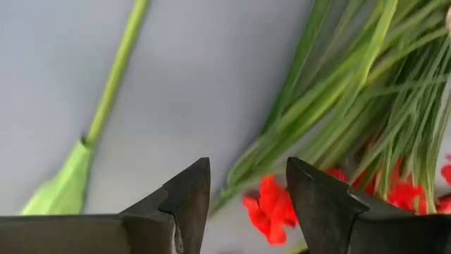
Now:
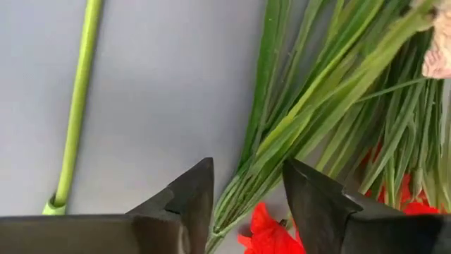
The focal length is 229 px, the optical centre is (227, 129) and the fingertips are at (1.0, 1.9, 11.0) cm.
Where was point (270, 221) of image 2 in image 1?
[277, 188]
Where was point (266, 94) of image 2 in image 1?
[297, 74]
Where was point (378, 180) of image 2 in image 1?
[375, 162]
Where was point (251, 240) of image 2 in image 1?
[257, 202]
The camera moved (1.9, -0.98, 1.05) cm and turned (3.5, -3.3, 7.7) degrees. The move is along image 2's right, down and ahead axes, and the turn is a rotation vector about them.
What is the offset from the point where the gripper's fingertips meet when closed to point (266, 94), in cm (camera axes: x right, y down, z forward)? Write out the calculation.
Match in image 1: (297, 74)
Lens distortion: small
Corrected for the turn = (297, 74) rotated by (-3.5, 3.3, -7.7) degrees = (303, 78)
Parallax in x = 303 − 266 = 37 px
Pixels from centre = 303 − 227 = 76 px
Depth = (focal length × move right − pixels from centre × move ahead) ÷ parallax = (229 × 1.9 − 76 × 1.05) ÷ 37 = (435.1 − 79.8) ÷ 37 = 355.3 ÷ 37 = 9.6 cm
Right of the camera = (x − centre x) × depth ÷ focal length = (266 − 227) × 9.6 ÷ 229 = 1.6 cm
Down from the camera = (y − centre y) × depth ÷ focal length = (94 − 129) × 9.6 ÷ 229 = -1.5 cm
Offset = (right, down, depth) − fingertips = (1.6, -1.5, 9.6) − (1.0, 1.9, 11.0) = (0.6, -3.4, -1.4) cm
Between the fingers? no
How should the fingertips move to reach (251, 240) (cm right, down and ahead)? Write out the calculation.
Match in image 1: (257, 202)
Lens distortion: small
Corrected for the turn = (257, 202) rotated by (-3.5, 3.3, -7.7) degrees = (282, 213)
Parallax in x = 282 − 251 = 31 px
Pixels from centre = 282 − 227 = 55 px
Depth = (focal length × move right − pixels from centre × move ahead) ÷ parallax = (229 × 1.9 − 55 × 1.05) ÷ 31 = (435.1 − 57.75) ÷ 31 = 377.35 ÷ 31 = 12.2 cm
Right of the camera = (x − centre x) × depth ÷ focal length = (251 − 227) × 12.2 ÷ 229 = 1.3 cm
Down from the camera = (y − centre y) × depth ÷ focal length = (240 − 129) × 12.2 ÷ 229 = 5.9 cm
Offset = (right, down, depth) − fingertips = (1.3, 5.9, 12.2) − (1.0, 1.9, 11.0) = (0.3, 4.0, 1.2) cm
Between the fingers? no
